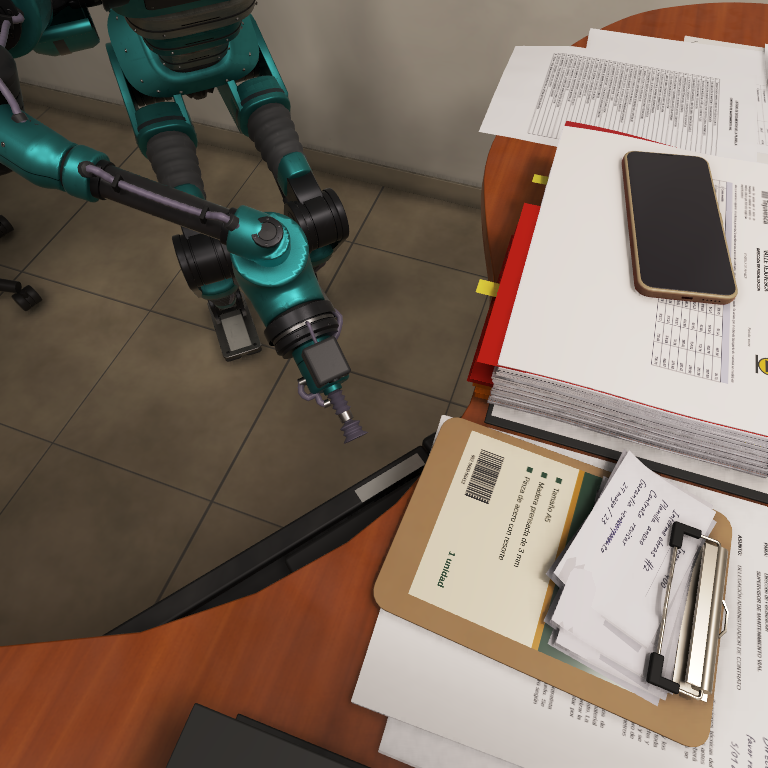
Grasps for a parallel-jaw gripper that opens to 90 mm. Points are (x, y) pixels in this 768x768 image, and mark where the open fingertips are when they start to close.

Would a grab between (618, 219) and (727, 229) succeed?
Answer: Yes

